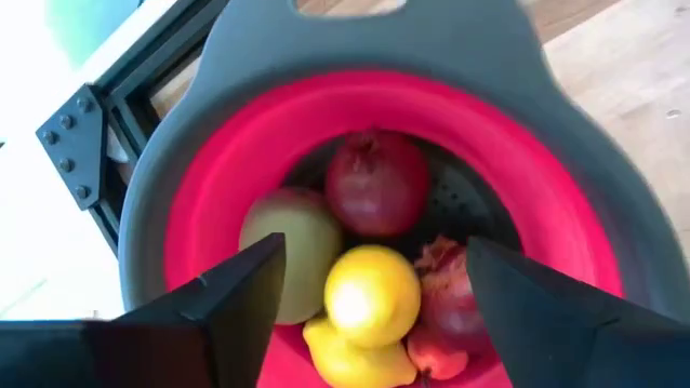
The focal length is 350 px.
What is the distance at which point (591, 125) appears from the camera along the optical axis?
0.287 feet

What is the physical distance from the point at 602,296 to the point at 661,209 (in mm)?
41

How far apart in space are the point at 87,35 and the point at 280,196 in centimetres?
18.4

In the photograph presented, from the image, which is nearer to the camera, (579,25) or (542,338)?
(542,338)

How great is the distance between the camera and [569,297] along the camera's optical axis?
0.067 m

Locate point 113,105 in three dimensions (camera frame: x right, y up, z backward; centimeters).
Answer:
(-14.1, 5.4, -21.1)

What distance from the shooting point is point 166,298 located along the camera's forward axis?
0.066 m

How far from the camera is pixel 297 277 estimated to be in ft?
0.508

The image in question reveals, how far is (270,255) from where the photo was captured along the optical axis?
90mm

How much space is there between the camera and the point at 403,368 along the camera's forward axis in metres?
0.161

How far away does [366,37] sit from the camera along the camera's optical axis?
0.320ft

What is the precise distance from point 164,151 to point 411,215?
0.100m

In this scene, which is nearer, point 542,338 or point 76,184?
point 542,338

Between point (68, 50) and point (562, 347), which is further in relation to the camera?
point (68, 50)

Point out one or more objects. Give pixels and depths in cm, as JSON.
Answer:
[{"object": "bowl", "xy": [194, 194], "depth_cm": 15.7}, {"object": "dark red apple", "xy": [375, 184], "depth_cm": 14.1}, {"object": "top lemon", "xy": [372, 296], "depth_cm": 13.9}]

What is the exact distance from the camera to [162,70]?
205 mm

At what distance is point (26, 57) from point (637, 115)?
0.372 m

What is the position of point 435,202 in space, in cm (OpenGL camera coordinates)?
(4.6, -0.4, -17.8)
